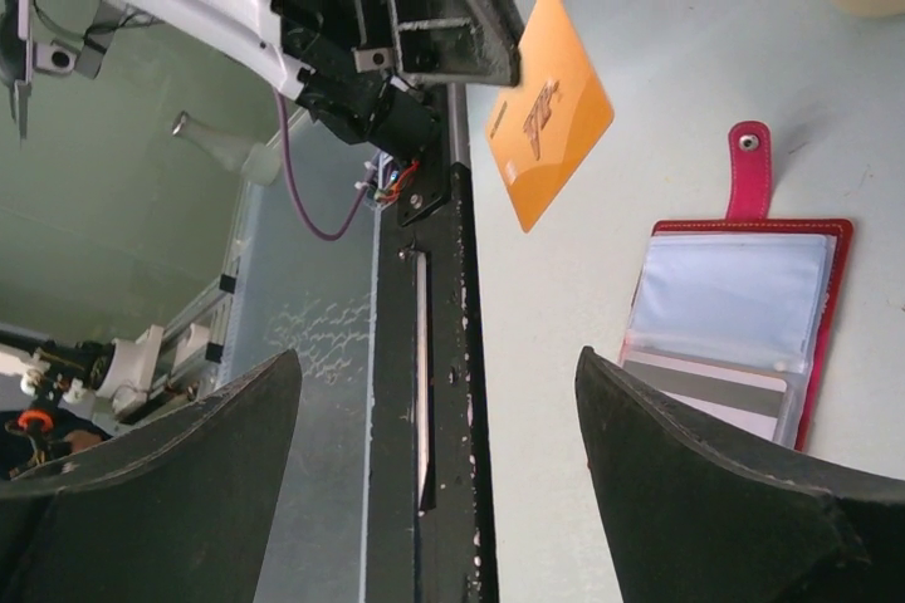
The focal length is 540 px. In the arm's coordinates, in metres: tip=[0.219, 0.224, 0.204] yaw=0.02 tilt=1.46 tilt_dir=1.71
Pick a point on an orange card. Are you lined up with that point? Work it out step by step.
Orange card: at (549, 119)
Where the gripper would land if lowered vertically: (715, 471)
Error right in the image ≈ 0.031 m (measured in the arm's xy plane; from this camera angle, the point appears left of the landing spot)
Error up in the image ≈ 0.091 m
Image right, in the arm's axes = (cos(yaw), sin(yaw)) = (cos(0.02), sin(0.02)) = (1.000, 0.020)
Image up, in the arm's axes = (-sin(yaw), cos(yaw)) = (-0.020, 1.000)
Move = error right × image right + error up × image up = 0.031 × (1.000, 0.020) + 0.091 × (-0.020, 1.000) = (0.029, 0.092) m
Goal = tip + move = (0.219, 0.224) + (0.029, 0.092) = (0.248, 0.316) m
Length of the move = √(0.029² + 0.092²) = 0.096 m
Lined up (within 0.02 m)? 0.096 ≥ 0.02, so no
